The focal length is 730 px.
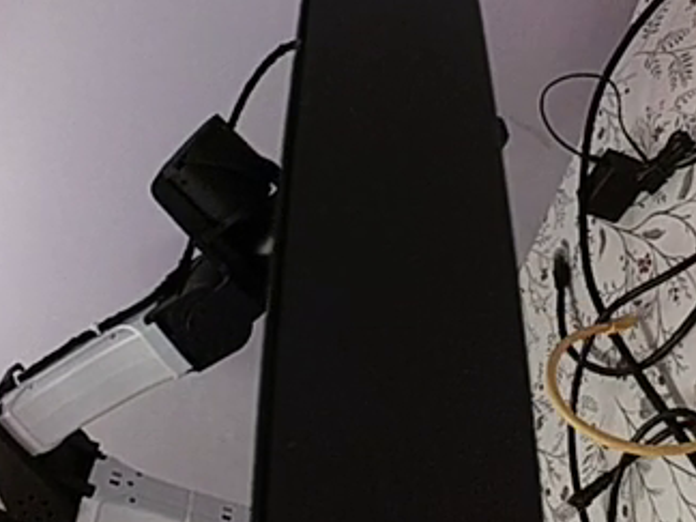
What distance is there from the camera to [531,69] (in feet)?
2.263

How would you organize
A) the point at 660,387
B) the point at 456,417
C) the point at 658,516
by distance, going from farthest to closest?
the point at 660,387
the point at 658,516
the point at 456,417

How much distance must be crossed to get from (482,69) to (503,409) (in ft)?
0.150

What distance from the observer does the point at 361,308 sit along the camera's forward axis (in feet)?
0.243

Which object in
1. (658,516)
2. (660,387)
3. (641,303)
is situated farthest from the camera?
(641,303)

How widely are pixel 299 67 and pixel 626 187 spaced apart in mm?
476

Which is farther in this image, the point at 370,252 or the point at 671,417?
the point at 671,417

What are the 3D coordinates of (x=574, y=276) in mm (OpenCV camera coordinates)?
(191, 15, 600)

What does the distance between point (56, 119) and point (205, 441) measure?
40.4 centimetres

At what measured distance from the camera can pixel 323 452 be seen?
6.6cm

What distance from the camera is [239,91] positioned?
689 mm

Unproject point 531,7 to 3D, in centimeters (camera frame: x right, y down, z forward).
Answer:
(17.7, -24.3, 66.2)

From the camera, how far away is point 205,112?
69.7cm

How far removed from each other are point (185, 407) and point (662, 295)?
553mm

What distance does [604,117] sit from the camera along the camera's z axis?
2.034 ft

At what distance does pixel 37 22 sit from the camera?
25.48 inches

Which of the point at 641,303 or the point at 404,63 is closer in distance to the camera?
the point at 404,63

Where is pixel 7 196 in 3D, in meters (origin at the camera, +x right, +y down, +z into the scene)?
(-0.365, -0.062, 0.726)

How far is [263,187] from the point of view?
0.481 m

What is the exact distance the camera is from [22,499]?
1.864ft

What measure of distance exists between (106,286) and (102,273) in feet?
0.053
